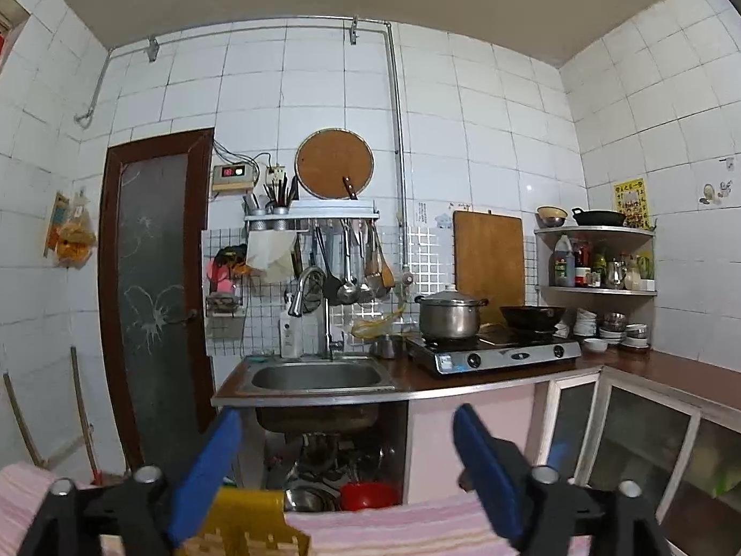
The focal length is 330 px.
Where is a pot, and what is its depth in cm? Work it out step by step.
Location: (449, 315)
Edge pixels: (419, 316), (479, 313)
Size in the image = √((479 - 419)² + (316 - 313)²) = 60 px
Actual size ≈ 23.1 cm
Distance = focal length · actual size / size in the image = 330 · 23.1 / 60 = 127.1 cm
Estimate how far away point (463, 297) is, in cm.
118.2
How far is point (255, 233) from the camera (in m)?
1.307
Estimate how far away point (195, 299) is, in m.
1.466
